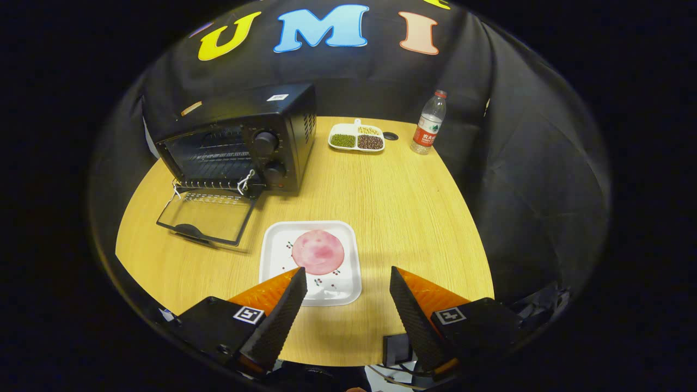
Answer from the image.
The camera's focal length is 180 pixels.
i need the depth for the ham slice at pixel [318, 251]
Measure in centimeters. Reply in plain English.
About 24.5cm.

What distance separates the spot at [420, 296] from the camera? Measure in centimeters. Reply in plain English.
Somewhere near 8.7cm.

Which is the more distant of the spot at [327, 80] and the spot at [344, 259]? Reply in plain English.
The spot at [327, 80].

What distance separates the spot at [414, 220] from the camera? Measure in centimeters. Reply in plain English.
The depth is 30.7cm.

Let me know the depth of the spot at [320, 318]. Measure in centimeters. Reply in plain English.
It's about 17.1cm away.

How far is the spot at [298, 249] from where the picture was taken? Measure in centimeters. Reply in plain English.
That's 24.6cm.

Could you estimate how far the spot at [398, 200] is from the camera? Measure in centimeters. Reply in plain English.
It's 34.3cm away.

